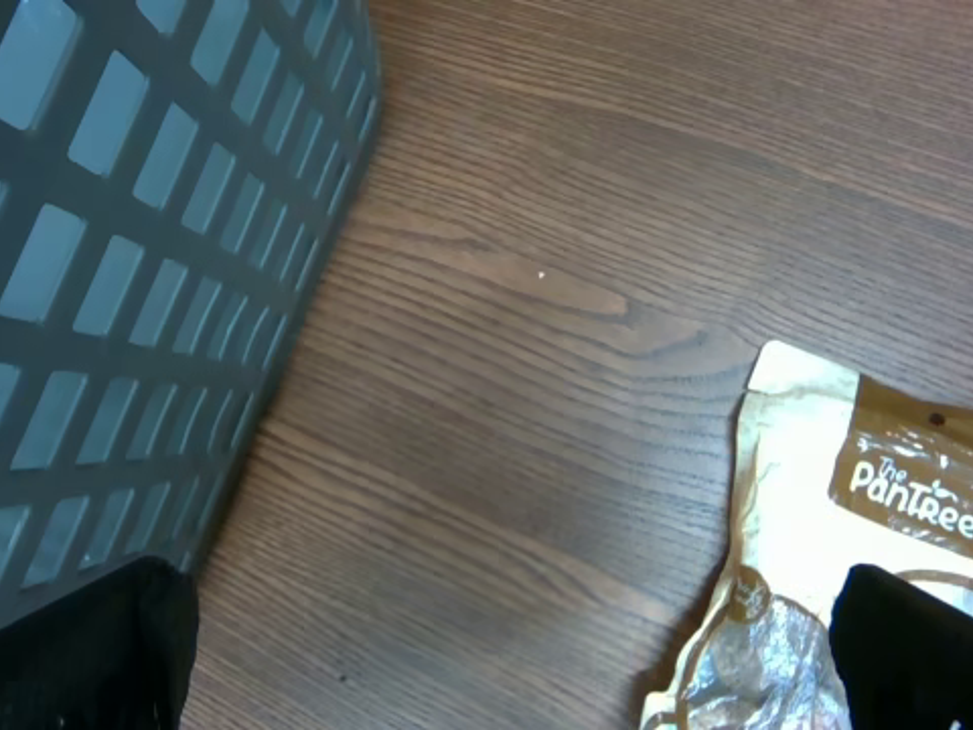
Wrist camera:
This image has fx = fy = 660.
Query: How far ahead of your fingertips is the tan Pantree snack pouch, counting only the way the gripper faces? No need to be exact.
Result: 154 mm.
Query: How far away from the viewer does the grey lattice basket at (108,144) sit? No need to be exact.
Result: 150 mm.
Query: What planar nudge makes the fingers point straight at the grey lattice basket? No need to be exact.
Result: 89 mm left, then 52 mm up.
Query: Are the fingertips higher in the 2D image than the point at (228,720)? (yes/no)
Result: Yes.
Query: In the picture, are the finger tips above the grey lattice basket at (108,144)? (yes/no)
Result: No.
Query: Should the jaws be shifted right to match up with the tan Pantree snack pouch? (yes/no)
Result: Yes.
